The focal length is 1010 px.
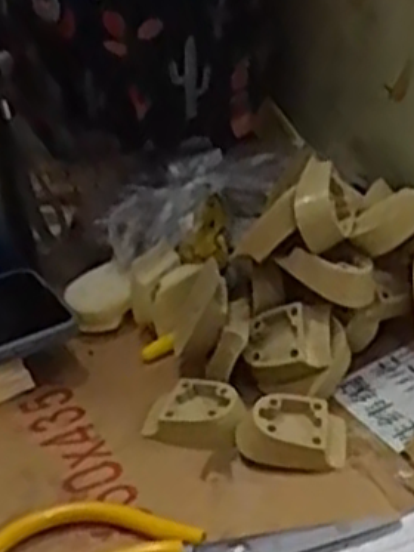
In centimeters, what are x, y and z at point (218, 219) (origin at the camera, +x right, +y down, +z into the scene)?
(0.7, -3.6, 65.3)

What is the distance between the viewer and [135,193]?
0.649 meters

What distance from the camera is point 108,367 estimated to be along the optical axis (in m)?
0.620

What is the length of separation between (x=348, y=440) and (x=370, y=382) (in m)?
0.053

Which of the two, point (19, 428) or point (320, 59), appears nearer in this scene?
point (19, 428)

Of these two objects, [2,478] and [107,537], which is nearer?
[107,537]

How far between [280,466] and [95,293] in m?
0.181

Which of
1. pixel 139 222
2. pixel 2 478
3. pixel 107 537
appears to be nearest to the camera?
pixel 107 537

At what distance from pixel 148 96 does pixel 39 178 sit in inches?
3.63

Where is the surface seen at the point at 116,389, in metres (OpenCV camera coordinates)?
(-0.054, 0.068, 0.597)

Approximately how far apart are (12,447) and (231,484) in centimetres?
12.5

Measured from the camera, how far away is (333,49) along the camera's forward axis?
0.663 m

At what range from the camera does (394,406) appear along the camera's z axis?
1.791 feet

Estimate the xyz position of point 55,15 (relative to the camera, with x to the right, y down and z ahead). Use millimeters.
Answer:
(-91, -156, 615)

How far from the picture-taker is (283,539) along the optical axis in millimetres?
468

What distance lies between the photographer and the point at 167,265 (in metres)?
0.615

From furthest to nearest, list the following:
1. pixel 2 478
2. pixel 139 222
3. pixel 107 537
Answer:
pixel 139 222 → pixel 2 478 → pixel 107 537

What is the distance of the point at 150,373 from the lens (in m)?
0.603

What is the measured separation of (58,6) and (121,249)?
151mm

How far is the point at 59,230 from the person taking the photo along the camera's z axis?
0.703 meters

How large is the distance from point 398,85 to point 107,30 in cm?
17.5

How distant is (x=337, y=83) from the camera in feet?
2.221
